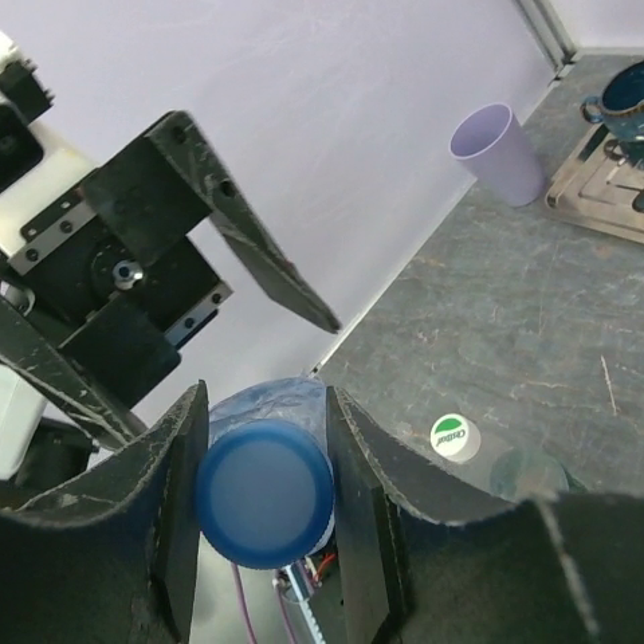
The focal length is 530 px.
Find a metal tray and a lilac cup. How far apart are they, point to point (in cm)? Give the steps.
Metal tray: pixel (593, 191), depth ~ 65.1 cm
Lilac cup: pixel (489, 144), depth ~ 70.2 cm
Gap across the image ~ 13.4 cm
Depth gap = 70.2 - 65.1 = 5.1 cm
Total distance = sqrt(gap across the image**2 + depth gap**2) = sqrt(13.4**2 + 5.1**2) = 14.3 cm
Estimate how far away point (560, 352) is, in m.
0.585
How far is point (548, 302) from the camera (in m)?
0.626
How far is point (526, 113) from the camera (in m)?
0.869
